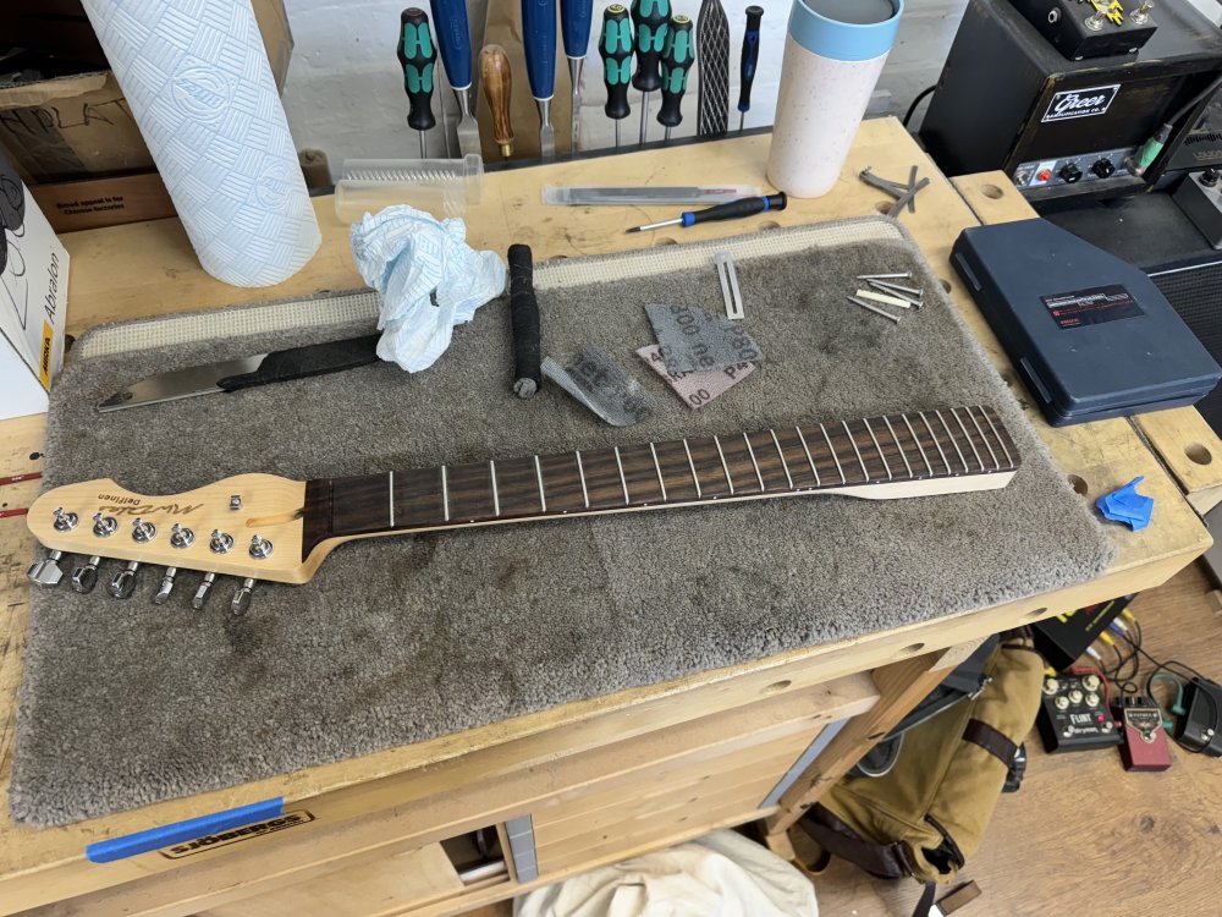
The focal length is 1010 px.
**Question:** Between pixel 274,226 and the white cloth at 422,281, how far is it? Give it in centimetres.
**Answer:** 15.5 cm

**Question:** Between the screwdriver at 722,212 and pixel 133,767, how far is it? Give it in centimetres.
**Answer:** 62.4 cm

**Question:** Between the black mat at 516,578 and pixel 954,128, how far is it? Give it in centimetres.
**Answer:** 72.0 cm

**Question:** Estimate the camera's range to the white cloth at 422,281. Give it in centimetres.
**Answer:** 73.5 cm

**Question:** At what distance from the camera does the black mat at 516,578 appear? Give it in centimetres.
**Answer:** 66.9 cm

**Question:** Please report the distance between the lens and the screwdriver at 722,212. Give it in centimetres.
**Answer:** 89.1 cm

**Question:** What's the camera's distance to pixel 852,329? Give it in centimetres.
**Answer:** 80.6 cm

